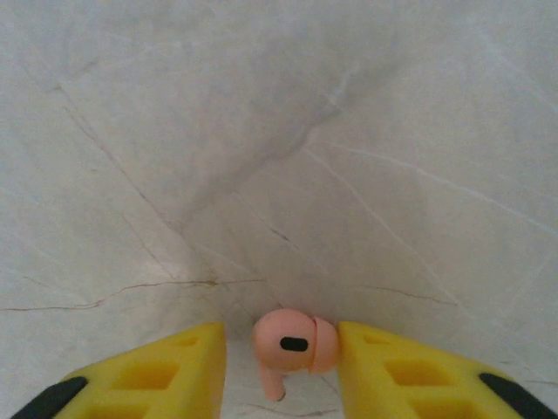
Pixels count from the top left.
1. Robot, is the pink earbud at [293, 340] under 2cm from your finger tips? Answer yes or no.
yes
